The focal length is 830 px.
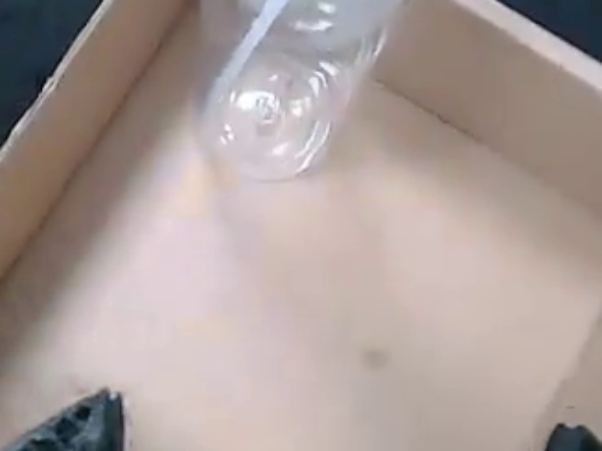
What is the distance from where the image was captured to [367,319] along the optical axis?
237mm

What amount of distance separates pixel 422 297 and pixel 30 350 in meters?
0.111

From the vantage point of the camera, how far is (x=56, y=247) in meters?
0.230

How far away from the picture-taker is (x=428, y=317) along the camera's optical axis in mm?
239

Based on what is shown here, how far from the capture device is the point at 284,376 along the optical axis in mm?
232

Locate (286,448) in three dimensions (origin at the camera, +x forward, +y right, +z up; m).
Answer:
(0.229, -0.004, -0.062)

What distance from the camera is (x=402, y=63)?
0.234 meters

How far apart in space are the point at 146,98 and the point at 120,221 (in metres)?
0.037

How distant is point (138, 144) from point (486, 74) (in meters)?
0.095

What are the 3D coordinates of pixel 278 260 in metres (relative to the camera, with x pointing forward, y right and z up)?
(0.237, -0.006, -0.010)

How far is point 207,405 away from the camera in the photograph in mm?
228

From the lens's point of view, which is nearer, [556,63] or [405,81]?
[556,63]

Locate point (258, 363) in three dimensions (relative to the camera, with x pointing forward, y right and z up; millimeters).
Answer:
(232, -12, -39)

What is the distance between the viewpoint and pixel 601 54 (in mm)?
258

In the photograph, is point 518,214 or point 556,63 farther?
point 518,214

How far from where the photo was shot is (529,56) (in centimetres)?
20.7

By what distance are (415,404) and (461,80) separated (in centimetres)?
8.8

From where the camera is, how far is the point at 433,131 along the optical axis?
247mm

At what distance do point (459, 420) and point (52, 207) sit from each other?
129 millimetres
